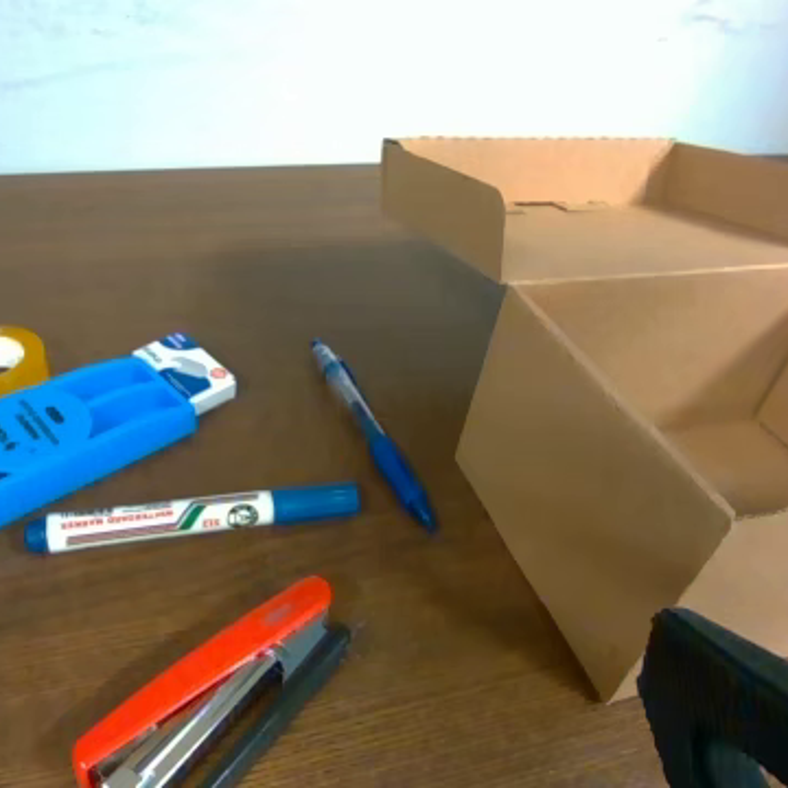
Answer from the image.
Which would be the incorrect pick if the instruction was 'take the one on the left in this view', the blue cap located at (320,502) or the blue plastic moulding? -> the blue cap
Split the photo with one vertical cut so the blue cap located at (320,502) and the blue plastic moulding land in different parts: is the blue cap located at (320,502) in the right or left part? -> right
